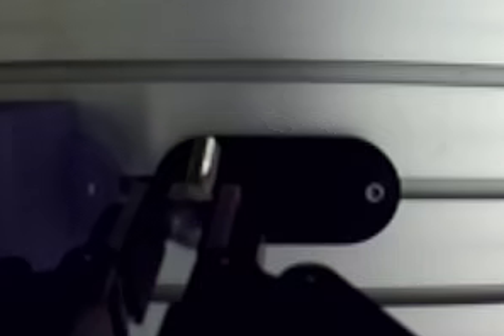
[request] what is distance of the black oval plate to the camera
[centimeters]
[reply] 26.7cm
